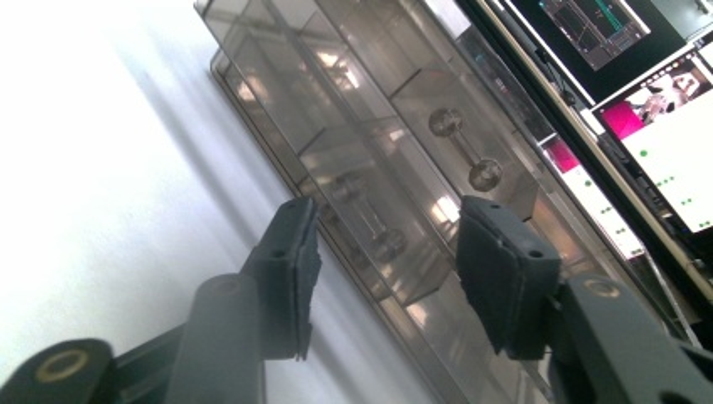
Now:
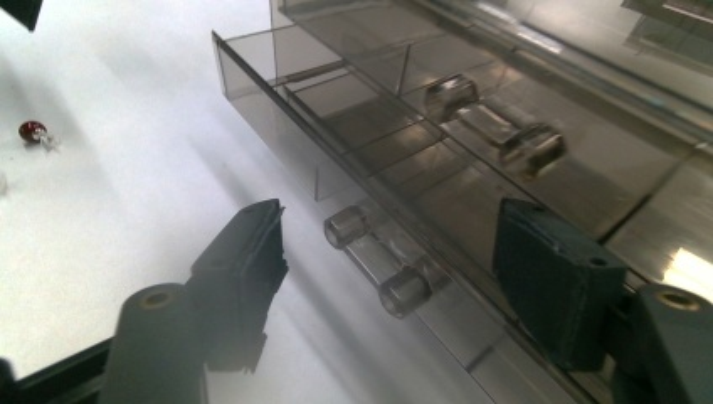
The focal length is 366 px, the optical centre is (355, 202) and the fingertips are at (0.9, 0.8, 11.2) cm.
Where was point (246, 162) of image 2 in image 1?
[173, 84]
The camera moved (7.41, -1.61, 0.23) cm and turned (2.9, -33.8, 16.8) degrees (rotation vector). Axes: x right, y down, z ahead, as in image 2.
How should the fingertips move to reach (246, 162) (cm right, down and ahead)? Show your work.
Match in image 1: (173, 84)
Lens distortion: small
Corrected for the turn = (173, 84) rotated by (-2.9, 33.8, -16.8) degrees = (380, 137)
Shift in x = 380 - 246 = 134 px
Pixels from centre = 380 - 355 = 25 px
Depth = (focal length · move right - pixels from centre · move ahead) / shift = (366 · 7.41 - 25 · 0.23) / 134 = (2712.06 - 5.75) / 134 = 2706.31 / 134 = 20.2 cm
Right of the camera = (x - centre x) · depth / focal length = (246 - 355) · 20.2 / 366 = -6.0 cm
Down from the camera = (y - centre y) · depth / focal length = (162 - 202) · 20.2 / 366 = -2.2 cm
Offset = (right, down, depth) - fingertips = (-6.0, -2.2, 20.2) - (0.9, 0.8, 11.2) = (-6.9, -3.0, 9.0) cm
If I closed now, would that point be between the fingertips? no
